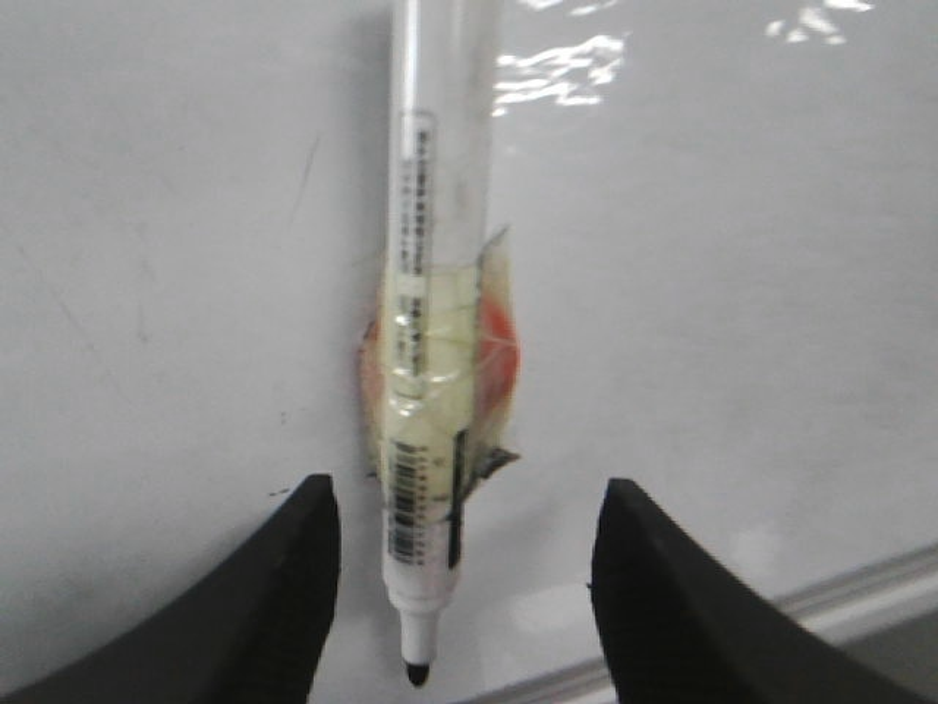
[request] Give me the in-plane correction for aiming the gripper at the white marker at pixel (444, 37).
a: 3 mm to the left / 73 mm down
b: 3 mm to the left / 73 mm up
[reply] b
[request] The white marker at pixel (444, 37): how far in front of the fingers, along the direction the hand points?
a: 14 mm
b: 56 mm
c: 114 mm
d: 28 mm
[reply] a
